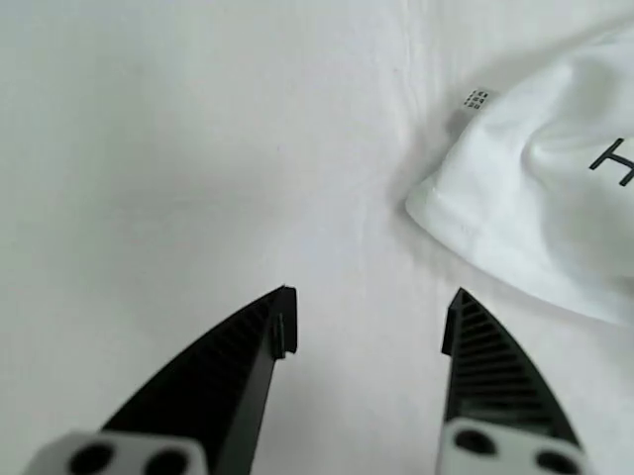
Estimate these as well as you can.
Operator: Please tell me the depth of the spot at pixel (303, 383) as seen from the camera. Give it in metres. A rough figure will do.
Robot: 0.25 metres
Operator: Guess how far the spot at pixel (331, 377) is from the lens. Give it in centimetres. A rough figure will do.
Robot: 25 centimetres
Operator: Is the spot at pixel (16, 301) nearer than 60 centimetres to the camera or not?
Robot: yep
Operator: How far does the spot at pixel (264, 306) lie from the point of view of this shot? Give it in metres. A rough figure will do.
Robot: 0.12 metres
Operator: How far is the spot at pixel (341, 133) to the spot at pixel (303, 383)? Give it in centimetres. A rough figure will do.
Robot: 14 centimetres
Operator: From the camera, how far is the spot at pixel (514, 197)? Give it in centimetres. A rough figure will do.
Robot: 21 centimetres
